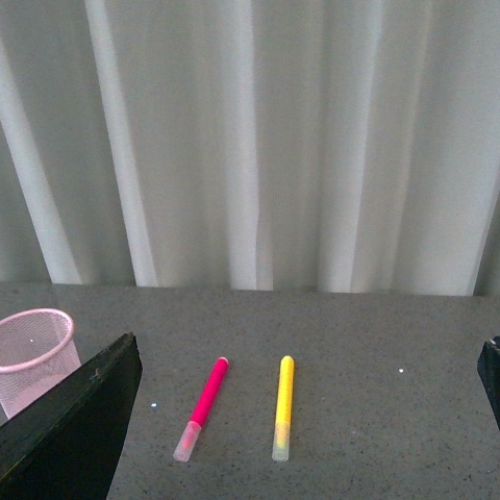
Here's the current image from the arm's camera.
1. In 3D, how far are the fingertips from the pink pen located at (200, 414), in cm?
Around 37.1 centimetres.
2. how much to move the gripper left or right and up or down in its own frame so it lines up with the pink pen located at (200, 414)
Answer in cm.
8.1 centimetres to the left and 29.1 centimetres down.
